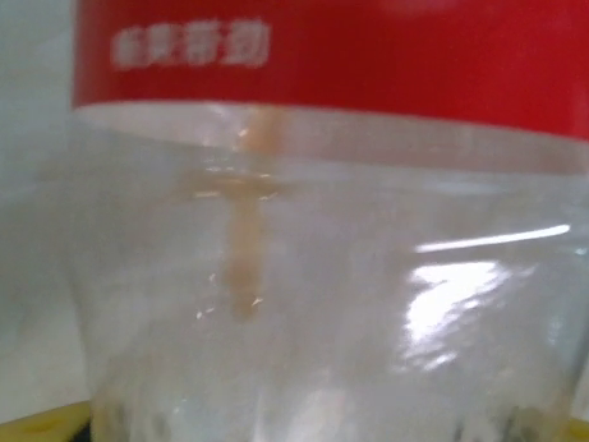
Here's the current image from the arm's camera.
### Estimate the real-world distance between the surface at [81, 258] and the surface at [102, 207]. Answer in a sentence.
It comes to 0.6 in.

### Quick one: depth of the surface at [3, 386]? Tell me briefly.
Estimated at 4.9 in.

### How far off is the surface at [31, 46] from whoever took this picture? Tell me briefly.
Close to 5.4 in.

